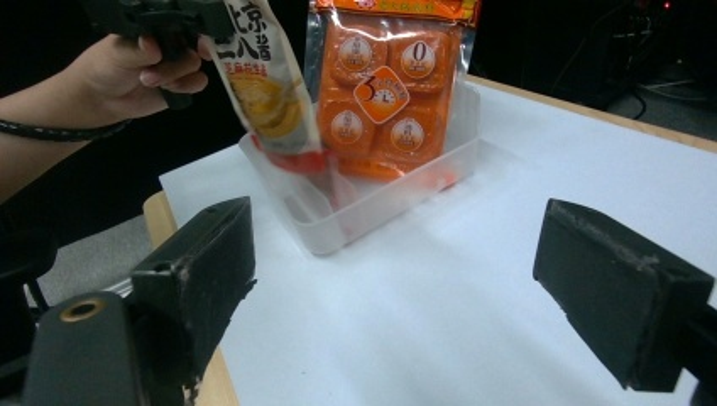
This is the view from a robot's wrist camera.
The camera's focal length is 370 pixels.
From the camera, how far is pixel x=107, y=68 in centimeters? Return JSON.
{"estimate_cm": 31.0}
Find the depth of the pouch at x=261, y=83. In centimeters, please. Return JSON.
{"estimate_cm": 27.5}
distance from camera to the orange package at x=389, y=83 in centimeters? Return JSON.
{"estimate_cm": 39.9}
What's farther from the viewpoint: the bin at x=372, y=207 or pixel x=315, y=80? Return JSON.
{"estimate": "pixel x=315, y=80"}
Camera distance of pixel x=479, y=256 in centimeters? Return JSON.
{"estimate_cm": 32.9}
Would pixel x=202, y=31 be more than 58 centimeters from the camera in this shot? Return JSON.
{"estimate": false}
